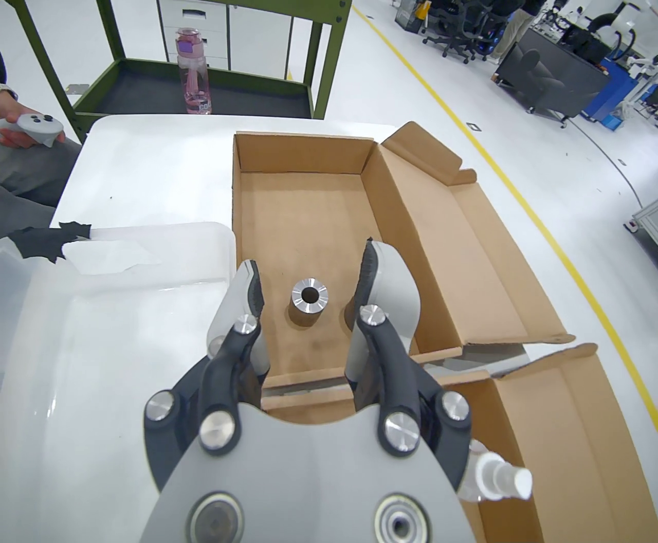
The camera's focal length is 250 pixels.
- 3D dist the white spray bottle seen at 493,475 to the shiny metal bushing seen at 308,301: 7.7 inches
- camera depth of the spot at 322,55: 83.6 inches
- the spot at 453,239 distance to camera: 13.8 inches
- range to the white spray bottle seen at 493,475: 5.2 inches
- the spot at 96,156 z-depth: 14.2 inches
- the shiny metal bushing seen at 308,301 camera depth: 10.5 inches
